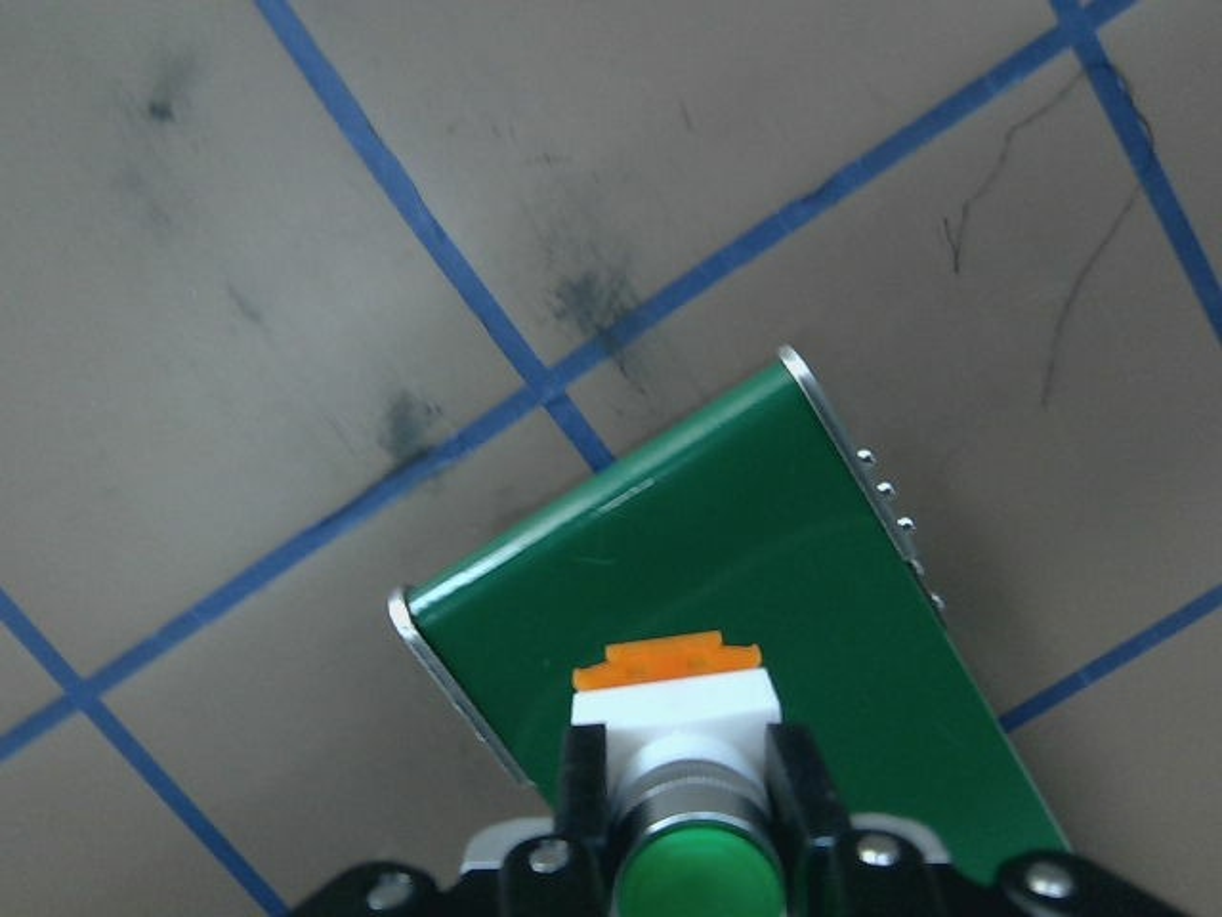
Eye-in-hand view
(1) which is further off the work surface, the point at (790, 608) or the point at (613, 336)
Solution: point at (790, 608)
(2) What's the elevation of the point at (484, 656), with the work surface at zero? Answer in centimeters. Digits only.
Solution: 7.0
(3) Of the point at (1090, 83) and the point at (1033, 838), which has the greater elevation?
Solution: point at (1033, 838)
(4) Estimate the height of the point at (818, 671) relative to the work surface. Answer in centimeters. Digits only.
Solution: 6.9
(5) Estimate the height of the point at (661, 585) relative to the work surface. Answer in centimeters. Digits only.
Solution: 6.9
